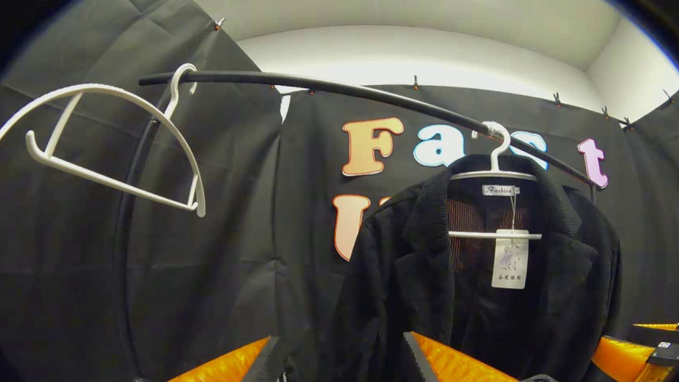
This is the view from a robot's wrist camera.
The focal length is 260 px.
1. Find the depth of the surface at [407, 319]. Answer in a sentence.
The picture puts the surface at [407, 319] at a depth of 11.7 inches.
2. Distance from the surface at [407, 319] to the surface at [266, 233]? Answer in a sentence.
As the crow flies, the surface at [266, 233] to the surface at [407, 319] is 34.4 inches.
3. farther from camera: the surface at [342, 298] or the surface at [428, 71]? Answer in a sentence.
Depth comparison of the surface at [342, 298] and the surface at [428, 71]: the farther is the surface at [428, 71].
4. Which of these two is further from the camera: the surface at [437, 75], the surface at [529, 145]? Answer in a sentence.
Ranking the surface at [437, 75] and the surface at [529, 145] by depth, the farther comes out as the surface at [437, 75].
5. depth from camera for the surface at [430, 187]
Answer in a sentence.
Measured from the camera, the surface at [430, 187] is 13.6 inches away.
